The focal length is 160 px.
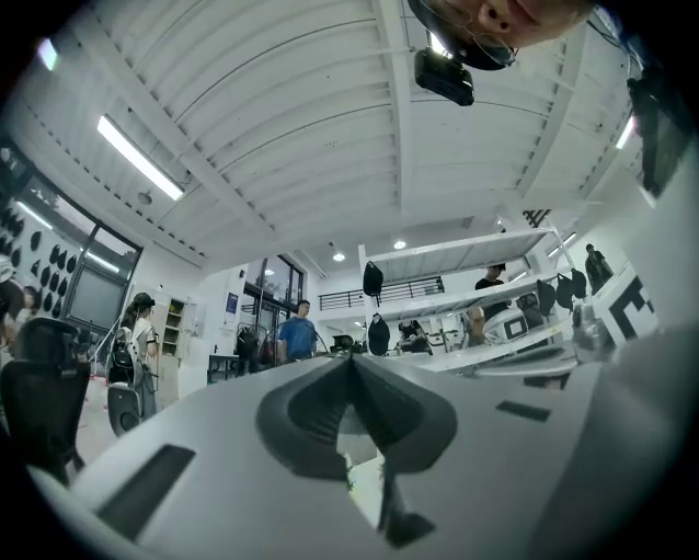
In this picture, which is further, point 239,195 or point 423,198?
point 423,198

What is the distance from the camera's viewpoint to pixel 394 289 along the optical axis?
24.025 ft

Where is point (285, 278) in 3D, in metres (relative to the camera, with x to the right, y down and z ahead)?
(-2.570, -0.040, 6.367)

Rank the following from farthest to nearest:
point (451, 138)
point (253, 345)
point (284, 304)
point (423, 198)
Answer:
point (284, 304) → point (253, 345) → point (423, 198) → point (451, 138)

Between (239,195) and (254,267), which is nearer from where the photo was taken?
(239,195)

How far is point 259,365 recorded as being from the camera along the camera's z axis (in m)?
3.59

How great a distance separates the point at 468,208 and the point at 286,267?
6347 mm

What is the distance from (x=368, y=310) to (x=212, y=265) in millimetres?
3299

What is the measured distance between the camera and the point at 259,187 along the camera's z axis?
163.3 centimetres

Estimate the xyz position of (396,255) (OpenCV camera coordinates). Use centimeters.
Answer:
(36.6, -19.0, 126.3)

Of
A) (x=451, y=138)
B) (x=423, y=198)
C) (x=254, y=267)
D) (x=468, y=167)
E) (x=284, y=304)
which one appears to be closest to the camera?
(x=451, y=138)

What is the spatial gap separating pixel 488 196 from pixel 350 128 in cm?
210.3

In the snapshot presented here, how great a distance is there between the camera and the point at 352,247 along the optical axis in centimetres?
663.5

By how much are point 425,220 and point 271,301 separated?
200.53 inches

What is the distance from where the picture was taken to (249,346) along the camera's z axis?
3.36m

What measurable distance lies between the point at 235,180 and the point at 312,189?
914 mm

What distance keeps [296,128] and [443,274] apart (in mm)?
2069

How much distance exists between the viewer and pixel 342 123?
111.2 centimetres

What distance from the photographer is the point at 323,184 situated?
1724 millimetres

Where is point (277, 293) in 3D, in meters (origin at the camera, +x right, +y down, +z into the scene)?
(-2.585, 0.480, 5.666)

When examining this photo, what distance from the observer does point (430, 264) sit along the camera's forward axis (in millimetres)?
1504

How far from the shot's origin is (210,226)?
6.734ft

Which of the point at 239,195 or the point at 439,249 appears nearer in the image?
the point at 439,249
